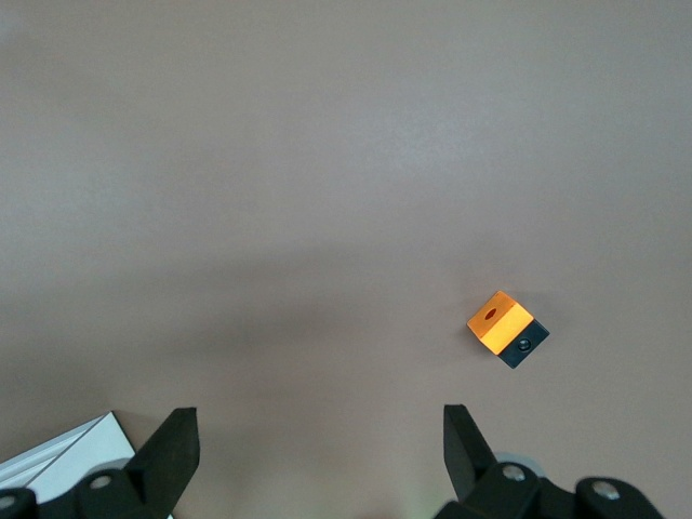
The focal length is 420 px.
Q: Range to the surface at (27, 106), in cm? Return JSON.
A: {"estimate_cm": 60.2}
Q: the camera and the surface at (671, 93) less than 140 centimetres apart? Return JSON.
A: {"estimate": true}
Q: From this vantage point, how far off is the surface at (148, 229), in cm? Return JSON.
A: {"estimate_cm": 62.8}
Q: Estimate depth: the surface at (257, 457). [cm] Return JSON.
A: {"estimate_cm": 68.6}
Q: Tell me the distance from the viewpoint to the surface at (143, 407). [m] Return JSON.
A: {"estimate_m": 0.675}
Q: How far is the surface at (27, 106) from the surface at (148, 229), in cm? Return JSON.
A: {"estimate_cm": 24.3}
